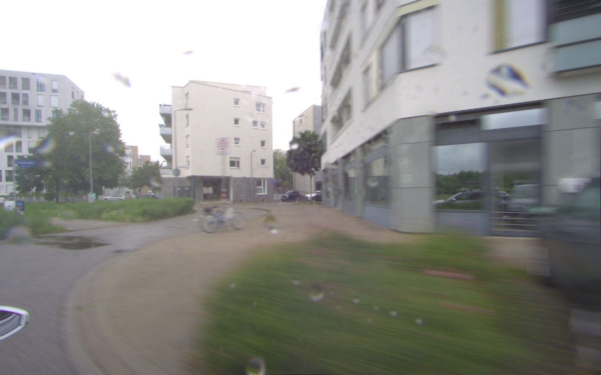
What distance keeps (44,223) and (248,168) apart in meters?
32.8

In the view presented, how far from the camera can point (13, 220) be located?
38.5ft

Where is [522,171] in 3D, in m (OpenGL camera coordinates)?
(5.63, 0.54, -7.81)

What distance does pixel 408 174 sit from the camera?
357 inches

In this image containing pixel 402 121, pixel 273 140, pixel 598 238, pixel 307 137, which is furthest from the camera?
pixel 273 140

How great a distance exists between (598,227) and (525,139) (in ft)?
20.5

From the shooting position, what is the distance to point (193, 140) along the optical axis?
41.0 m

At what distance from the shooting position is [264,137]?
47.2m

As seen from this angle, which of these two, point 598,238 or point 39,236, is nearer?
point 598,238

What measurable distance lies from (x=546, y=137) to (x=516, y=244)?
265 centimetres

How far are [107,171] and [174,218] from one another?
39.2 m

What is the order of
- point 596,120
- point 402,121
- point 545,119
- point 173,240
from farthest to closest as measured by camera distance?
point 173,240, point 402,121, point 545,119, point 596,120

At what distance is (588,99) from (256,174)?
137 ft

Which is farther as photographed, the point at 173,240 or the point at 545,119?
the point at 173,240

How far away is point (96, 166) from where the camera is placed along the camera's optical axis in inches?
1878

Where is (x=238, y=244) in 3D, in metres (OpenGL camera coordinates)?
(-1.70, -1.35, -8.41)

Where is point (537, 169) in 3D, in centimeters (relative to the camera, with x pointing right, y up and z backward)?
(588, 57, -764)

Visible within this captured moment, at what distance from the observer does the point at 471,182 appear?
8.43m

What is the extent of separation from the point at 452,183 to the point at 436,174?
1.60 ft

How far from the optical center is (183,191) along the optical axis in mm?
42968

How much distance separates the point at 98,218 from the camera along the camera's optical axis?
18.0 metres

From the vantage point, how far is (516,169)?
791 cm
